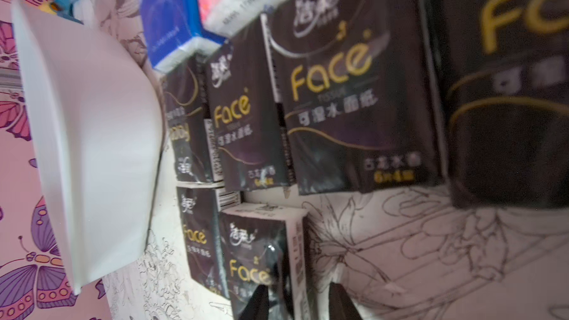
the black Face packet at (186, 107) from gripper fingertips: 10.6cm
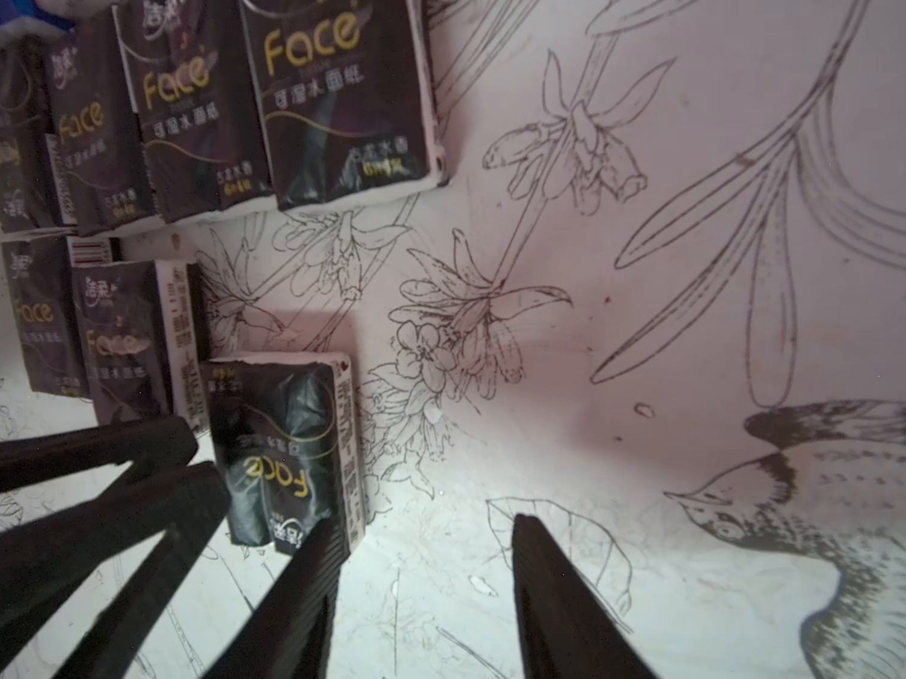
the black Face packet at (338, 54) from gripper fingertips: 11.2cm
